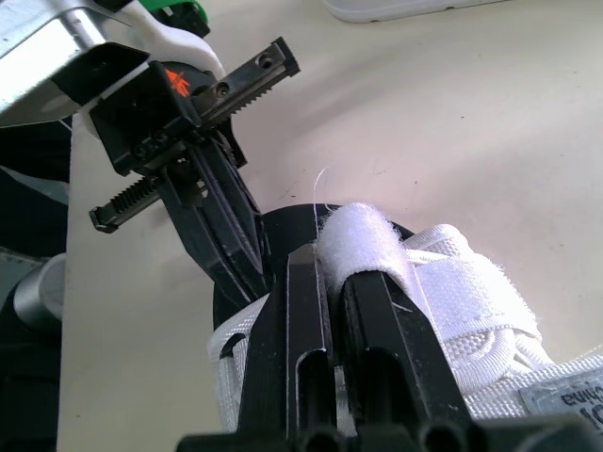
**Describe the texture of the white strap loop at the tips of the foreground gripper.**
It has a soft, fuzzy texture.

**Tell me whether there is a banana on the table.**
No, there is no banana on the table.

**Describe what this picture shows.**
A black gripper in the foreground is at a white fabric strap on a pale table, with a second black robotic gripper reaching in from the upper left.

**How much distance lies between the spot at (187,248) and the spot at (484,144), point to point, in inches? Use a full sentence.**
The estimated distance from the spot at (484,144) to the spot at (187,248) is 5.9 inches.

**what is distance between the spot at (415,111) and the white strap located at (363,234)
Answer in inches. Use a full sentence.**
In the real scene, the spot at (415,111) and the white strap located at (363,234) are separated by 5.7 inches, point to point.

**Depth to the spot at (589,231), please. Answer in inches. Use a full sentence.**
The distance from the camera to the spot at (589,231) is 6.0 inches.

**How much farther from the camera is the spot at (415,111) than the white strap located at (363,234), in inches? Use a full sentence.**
The front-to-back separation from the white strap located at (363,234) back to the spot at (415,111) is 4.7 inches.

